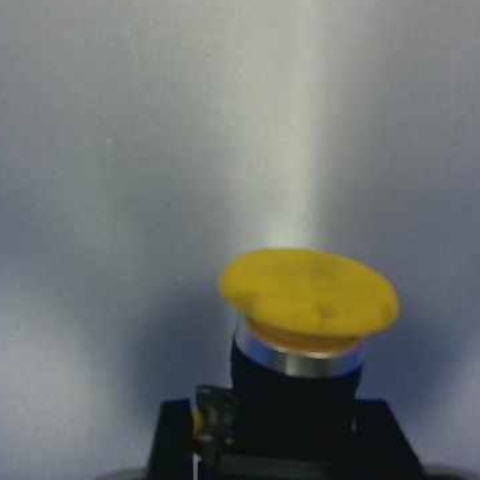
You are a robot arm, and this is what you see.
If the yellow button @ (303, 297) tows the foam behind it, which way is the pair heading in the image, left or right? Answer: Right
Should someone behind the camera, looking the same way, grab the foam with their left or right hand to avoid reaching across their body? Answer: Left
